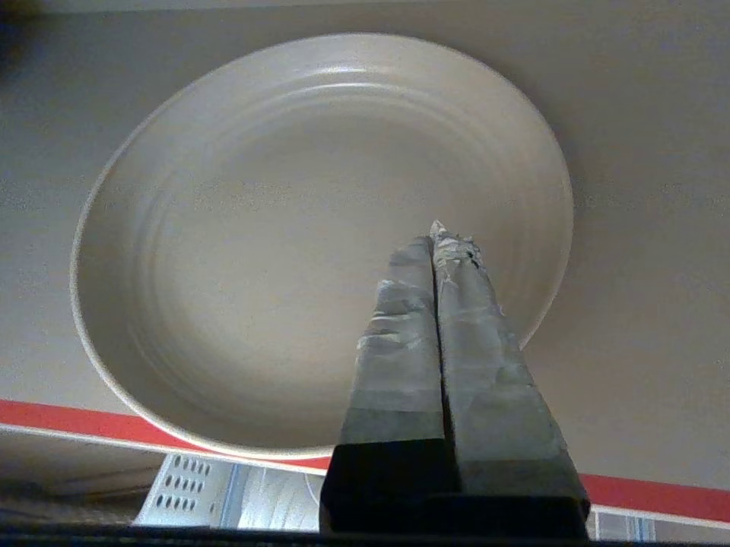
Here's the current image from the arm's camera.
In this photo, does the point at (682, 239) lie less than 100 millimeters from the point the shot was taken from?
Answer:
no
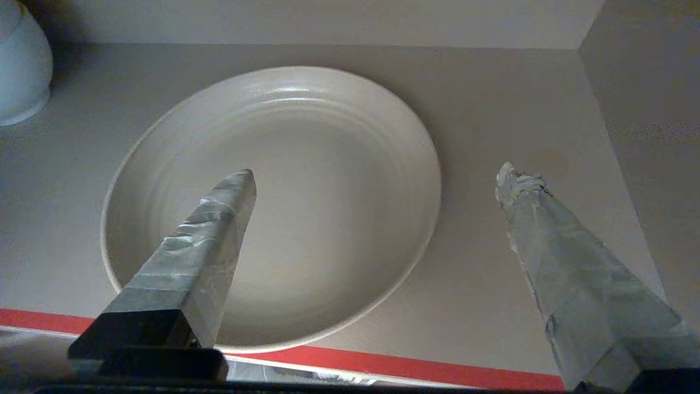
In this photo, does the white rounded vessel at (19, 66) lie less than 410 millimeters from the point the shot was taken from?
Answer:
yes
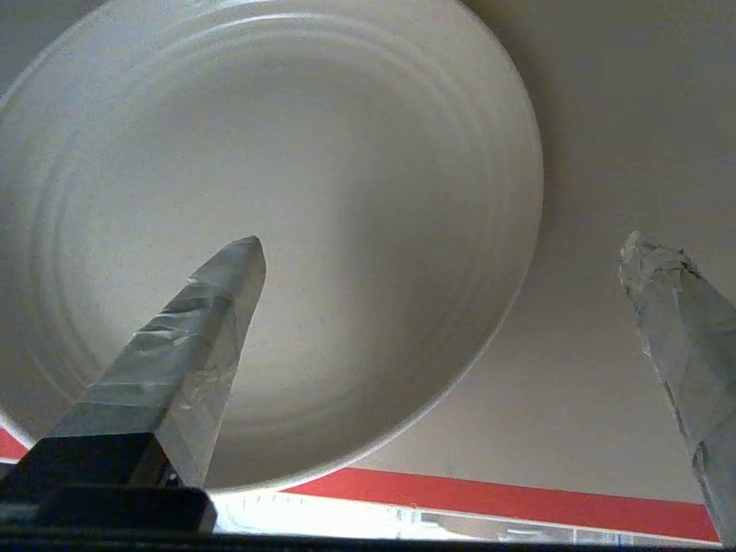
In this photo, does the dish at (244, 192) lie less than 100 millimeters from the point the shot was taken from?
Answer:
no
